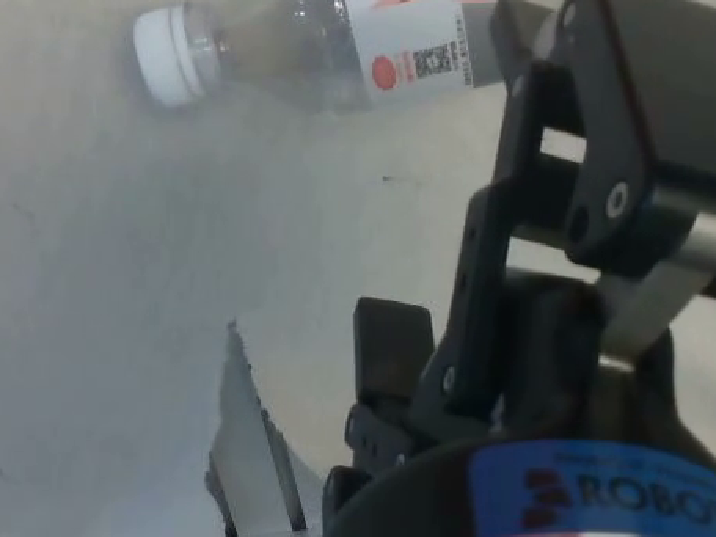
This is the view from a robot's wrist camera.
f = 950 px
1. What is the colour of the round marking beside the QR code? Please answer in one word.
Red
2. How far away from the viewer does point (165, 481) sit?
50.5 centimetres
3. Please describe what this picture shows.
A black robotic gripper is positioned over a pale surface on which a clear plastic bottle with a white cap lies on its side, with a torn-edged, pale shape visible near the bottom.
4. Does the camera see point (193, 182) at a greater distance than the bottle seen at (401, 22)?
Yep
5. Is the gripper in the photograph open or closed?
The gripper is open.
